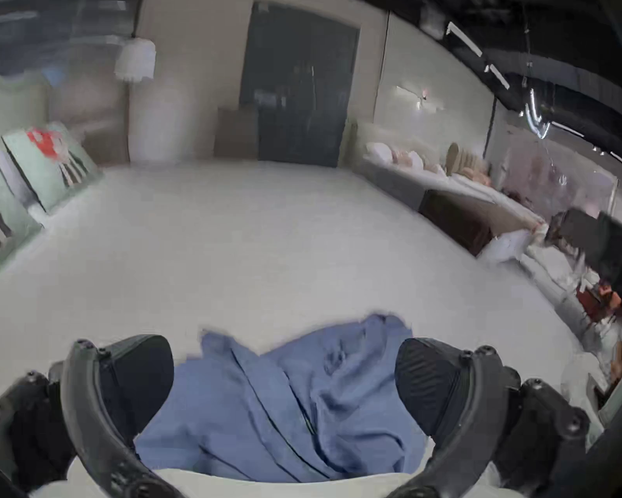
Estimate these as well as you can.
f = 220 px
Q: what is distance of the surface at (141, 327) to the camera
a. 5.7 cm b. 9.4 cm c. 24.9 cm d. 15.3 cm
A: c.
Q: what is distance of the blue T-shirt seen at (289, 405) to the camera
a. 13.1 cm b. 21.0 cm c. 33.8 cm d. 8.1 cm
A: b.
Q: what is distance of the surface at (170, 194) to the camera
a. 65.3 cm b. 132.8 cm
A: a.
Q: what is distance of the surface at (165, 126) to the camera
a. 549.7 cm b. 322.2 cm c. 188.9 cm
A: c.
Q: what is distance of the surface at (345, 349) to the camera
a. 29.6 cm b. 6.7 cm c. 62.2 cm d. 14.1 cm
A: a.
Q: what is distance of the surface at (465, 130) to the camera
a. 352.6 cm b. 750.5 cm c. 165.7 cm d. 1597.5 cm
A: a.
